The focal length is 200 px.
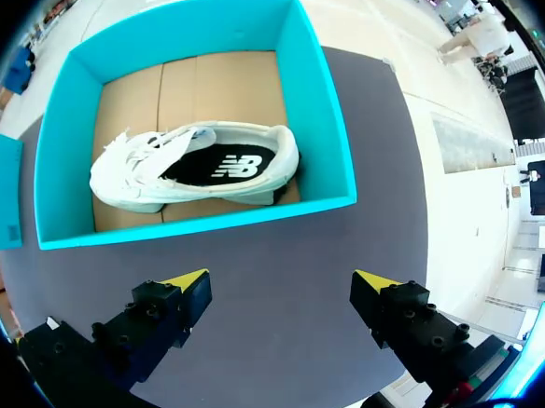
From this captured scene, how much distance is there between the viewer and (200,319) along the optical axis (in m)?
0.265

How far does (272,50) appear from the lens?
28.4cm

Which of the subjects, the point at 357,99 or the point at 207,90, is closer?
the point at 207,90

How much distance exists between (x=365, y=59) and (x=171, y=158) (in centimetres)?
47.2

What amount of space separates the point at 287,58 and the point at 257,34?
0.258 feet

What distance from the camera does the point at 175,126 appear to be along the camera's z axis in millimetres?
260

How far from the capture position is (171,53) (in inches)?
9.12

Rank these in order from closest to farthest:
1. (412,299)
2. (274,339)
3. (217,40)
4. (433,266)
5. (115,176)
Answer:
(412,299), (115,176), (217,40), (274,339), (433,266)

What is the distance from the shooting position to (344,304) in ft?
1.013

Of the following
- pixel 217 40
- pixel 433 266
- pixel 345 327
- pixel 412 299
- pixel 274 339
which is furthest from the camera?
pixel 433 266

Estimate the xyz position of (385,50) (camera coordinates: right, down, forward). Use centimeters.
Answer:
(110.9, -154.0, 126.0)

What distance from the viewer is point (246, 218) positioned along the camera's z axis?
0.477 feet

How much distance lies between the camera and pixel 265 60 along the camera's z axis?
0.282 m

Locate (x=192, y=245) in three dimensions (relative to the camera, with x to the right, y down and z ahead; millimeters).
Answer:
(-117, 61, 267)

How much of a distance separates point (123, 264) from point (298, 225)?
11.70 inches

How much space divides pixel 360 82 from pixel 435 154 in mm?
1664

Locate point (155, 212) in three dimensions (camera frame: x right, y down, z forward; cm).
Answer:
(-17.3, 1.3, 25.3)

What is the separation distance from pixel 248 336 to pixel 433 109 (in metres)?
2.367

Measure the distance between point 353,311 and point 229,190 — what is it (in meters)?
0.320

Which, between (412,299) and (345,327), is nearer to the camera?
(412,299)

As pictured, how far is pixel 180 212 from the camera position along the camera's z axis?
26.2 centimetres

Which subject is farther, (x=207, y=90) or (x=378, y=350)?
(x=378, y=350)

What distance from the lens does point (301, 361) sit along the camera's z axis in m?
0.295
